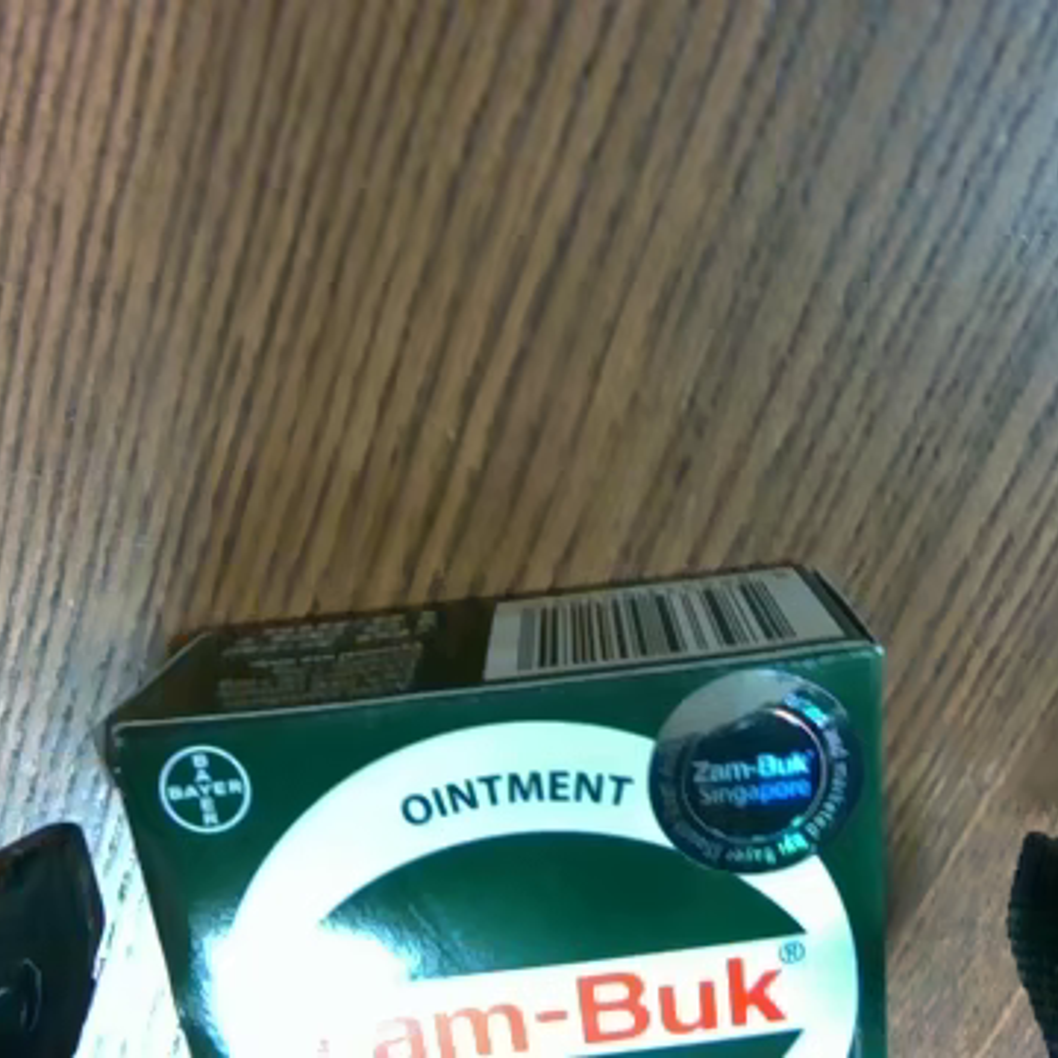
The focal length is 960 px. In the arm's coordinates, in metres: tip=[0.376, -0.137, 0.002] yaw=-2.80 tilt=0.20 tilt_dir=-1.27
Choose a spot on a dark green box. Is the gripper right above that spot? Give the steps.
Dark green box: pixel (506, 812)
Spot straight below the gripper: (577, 875)
Gap right in the picture ≈ -0.006 m
Gap up in the picture ≈ 0.014 m
Picture right, in the arm's axes = (cos(yaw), sin(yaw)) = (cos(-2.80), sin(-2.80)) = (-0.942, -0.335)
Picture up, in the arm's axes = (-sin(yaw), cos(yaw)) = (0.335, -0.942)
Move = gap right × picture right + gap up × picture up = -0.006 × (-0.942, -0.335) + 0.014 × (0.335, -0.942) = (0.010, -0.011) m
Target = tip + move = (0.376, -0.137) + (0.010, -0.011) = (0.386, -0.148) m
Distance to move = √(0.010² + (-0.011)²) = 0.015 m
Lined up (within 0.02 m)? 0.015 < 0.02, so yes
